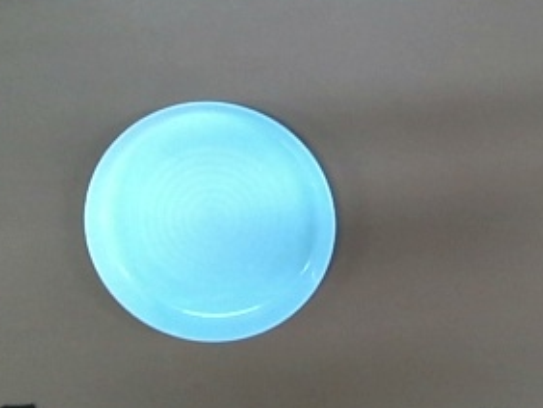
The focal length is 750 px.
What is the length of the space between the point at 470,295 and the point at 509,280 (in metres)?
0.032

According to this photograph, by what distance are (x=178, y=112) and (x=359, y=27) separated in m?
0.145

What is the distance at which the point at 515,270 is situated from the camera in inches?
22.39

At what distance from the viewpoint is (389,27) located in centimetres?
52.6

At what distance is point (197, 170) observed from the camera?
0.559 meters

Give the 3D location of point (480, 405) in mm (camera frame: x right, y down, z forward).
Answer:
(169, 162, 601)

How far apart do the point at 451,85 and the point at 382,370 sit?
0.760ft

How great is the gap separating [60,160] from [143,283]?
0.367ft

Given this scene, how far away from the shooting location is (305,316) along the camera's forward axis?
590 mm

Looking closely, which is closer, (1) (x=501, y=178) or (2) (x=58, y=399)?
(1) (x=501, y=178)

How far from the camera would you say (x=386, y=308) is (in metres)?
0.584

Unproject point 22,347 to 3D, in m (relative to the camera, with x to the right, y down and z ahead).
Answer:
(-0.197, 0.113, 0.611)

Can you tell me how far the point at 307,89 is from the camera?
543 millimetres

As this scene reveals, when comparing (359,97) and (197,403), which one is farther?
(197,403)

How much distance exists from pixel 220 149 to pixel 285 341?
163 mm

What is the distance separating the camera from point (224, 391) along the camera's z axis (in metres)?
0.611

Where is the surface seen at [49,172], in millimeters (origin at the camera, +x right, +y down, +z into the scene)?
(-167, -25, 571)

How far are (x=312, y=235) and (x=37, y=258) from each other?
0.702 feet

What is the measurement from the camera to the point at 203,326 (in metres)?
0.581

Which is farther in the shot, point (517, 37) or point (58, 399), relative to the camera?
point (58, 399)

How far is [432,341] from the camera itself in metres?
0.589
